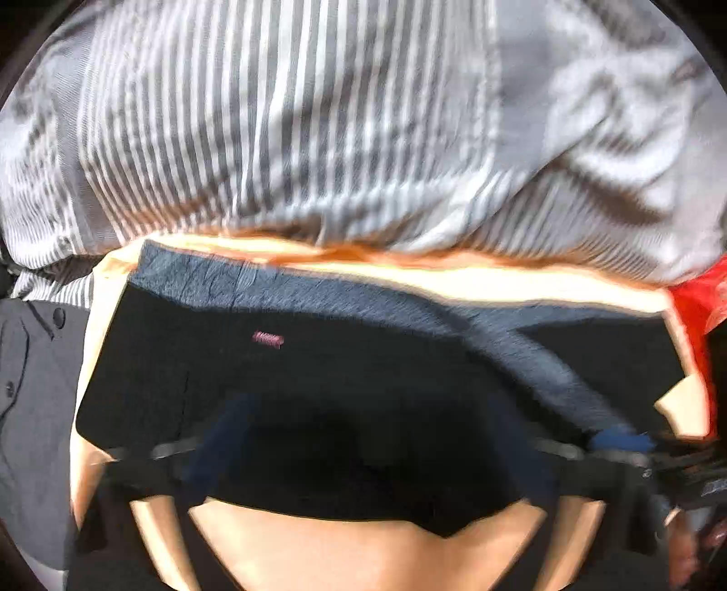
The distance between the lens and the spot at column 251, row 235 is ten inches.
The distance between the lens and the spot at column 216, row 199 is eight inches.
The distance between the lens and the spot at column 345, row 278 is eleven inches.
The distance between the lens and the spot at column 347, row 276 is eleven inches.
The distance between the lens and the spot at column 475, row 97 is seven inches.
